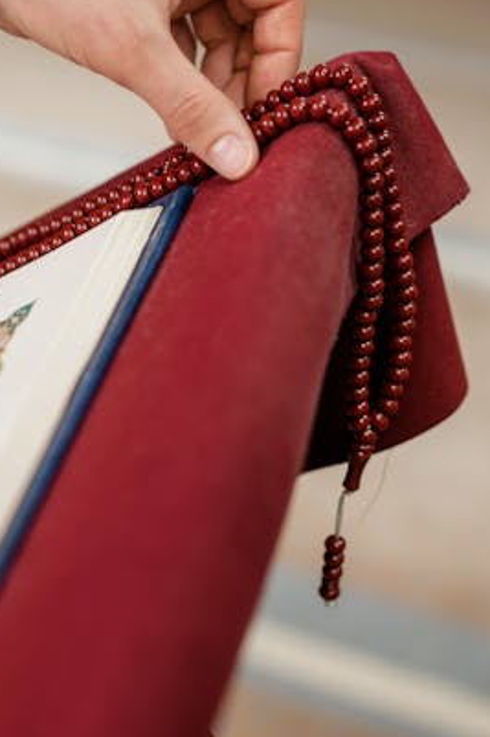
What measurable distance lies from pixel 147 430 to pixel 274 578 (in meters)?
1.06

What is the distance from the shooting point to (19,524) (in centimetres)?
36

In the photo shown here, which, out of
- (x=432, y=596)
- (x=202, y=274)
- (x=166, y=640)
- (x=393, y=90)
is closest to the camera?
(x=166, y=640)

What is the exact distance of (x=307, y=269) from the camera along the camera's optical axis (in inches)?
15.8

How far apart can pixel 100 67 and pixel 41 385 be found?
0.64ft

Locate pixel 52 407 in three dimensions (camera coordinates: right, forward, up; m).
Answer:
(-0.06, 0.38, -0.01)

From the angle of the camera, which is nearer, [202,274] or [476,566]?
[202,274]

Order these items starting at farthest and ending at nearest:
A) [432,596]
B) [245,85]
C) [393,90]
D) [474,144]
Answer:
[474,144], [432,596], [245,85], [393,90]

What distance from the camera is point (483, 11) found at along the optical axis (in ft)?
9.17

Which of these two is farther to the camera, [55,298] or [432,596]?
[432,596]

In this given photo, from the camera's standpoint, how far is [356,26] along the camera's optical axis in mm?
2593

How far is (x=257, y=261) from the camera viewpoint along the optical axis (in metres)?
0.40

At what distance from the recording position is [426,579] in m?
1.37

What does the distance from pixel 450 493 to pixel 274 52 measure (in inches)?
37.6

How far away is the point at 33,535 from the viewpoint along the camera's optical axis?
35 centimetres

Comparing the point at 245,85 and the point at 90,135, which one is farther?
the point at 90,135

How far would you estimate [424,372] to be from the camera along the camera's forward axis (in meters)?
0.55

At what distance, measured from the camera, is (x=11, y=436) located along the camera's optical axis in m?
0.37

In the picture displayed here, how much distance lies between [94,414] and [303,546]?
105cm

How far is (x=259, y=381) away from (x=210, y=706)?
0.09m

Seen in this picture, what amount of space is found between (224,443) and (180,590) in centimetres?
4

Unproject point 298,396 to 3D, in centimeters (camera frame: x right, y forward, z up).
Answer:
(2, 37, -1)

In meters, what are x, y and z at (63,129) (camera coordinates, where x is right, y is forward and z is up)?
(-0.33, 2.24, 0.43)
